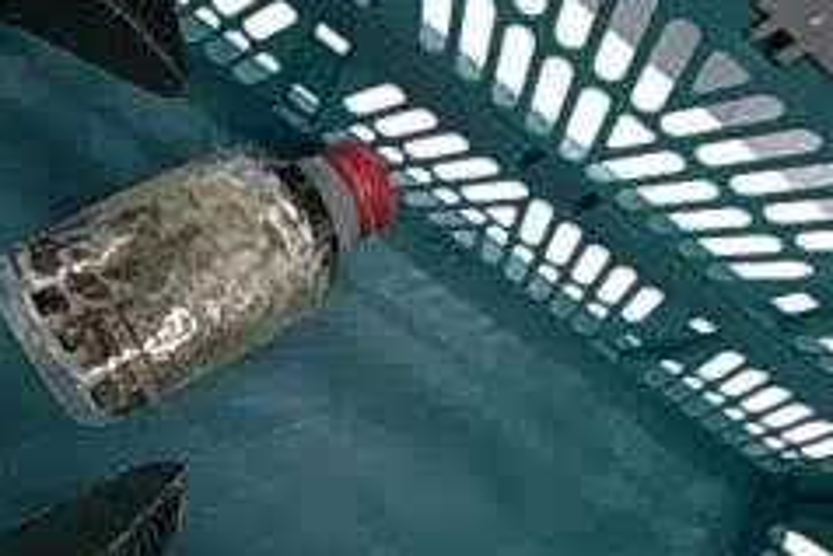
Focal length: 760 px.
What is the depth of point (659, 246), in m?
0.258
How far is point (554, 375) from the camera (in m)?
0.356
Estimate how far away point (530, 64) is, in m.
0.216
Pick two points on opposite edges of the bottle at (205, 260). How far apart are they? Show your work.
Actual size ≈ 13.1 cm
Edges: (32, 355), (383, 165)
Apparent size = sqrt((383 - 32)^2 + (355 - 165)^2) = 399 px
